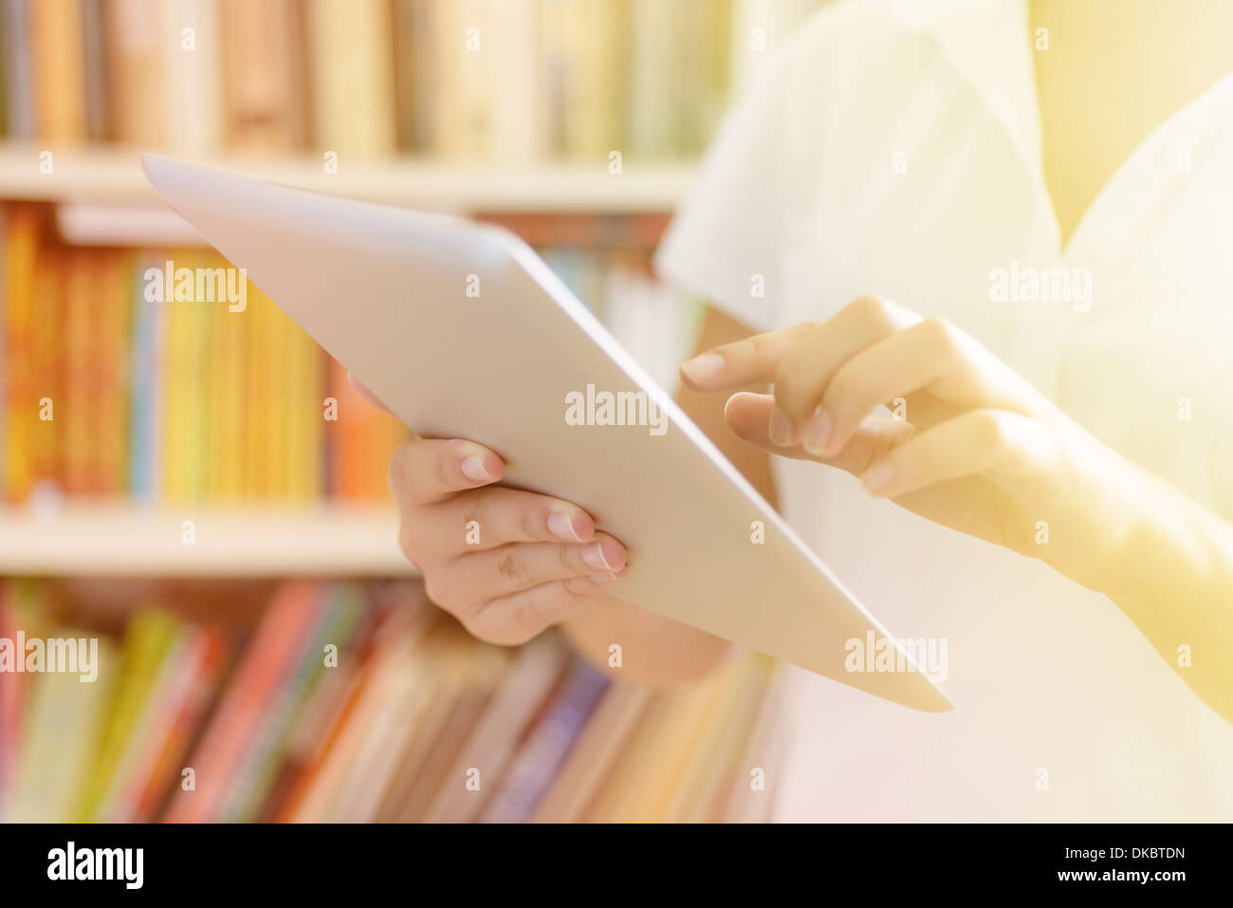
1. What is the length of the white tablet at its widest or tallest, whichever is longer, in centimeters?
27.0
